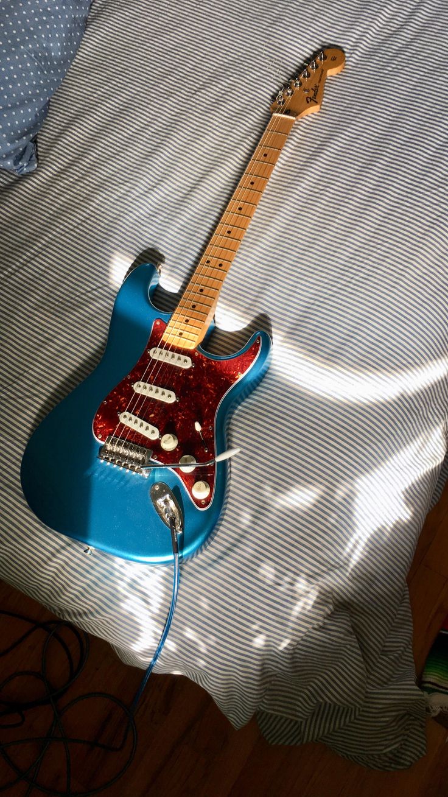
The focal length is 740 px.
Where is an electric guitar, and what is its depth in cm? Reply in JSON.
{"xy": [160, 389], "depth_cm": 124.1}
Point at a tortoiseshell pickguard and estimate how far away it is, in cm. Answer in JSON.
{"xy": [179, 413], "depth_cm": 122.8}
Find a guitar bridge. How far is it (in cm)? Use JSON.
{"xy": [125, 454], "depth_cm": 120.0}
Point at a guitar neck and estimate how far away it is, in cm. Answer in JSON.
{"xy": [226, 240], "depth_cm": 134.5}
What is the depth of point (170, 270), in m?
1.377
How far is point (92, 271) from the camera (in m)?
1.387
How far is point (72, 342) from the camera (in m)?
1.339
